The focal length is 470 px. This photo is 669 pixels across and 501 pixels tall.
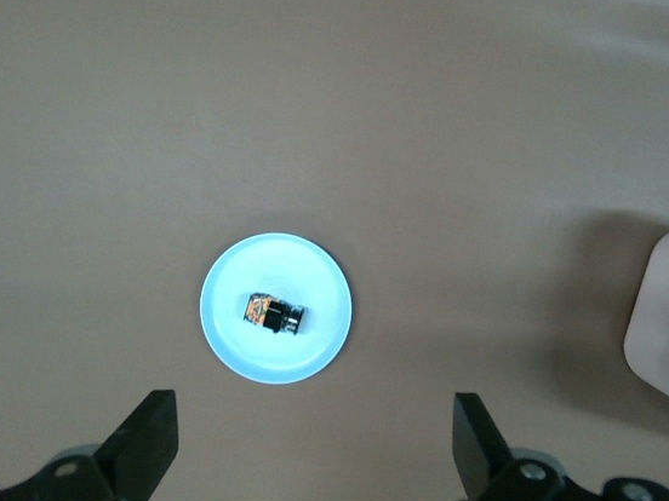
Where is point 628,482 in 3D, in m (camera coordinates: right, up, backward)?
(0.063, -0.050, -0.099)

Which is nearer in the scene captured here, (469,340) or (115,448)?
(115,448)

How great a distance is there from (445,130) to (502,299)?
0.729 ft

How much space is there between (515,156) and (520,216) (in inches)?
2.89

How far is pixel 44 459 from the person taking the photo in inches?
24.53

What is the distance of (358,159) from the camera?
0.58m

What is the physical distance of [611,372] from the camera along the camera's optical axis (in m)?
0.58

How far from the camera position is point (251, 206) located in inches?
23.26

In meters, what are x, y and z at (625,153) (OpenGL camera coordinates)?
(0.359, 0.120, -0.563)

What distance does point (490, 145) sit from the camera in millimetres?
571

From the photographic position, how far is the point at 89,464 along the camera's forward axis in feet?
0.36

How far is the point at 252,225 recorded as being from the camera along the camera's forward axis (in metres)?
0.59

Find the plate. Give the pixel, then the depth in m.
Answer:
(232, 345), 0.599 m

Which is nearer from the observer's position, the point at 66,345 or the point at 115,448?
the point at 115,448

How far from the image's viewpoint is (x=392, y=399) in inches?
23.48

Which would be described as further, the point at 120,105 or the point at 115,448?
the point at 120,105

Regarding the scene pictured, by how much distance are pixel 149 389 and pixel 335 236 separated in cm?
31.0

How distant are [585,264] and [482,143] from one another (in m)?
0.20
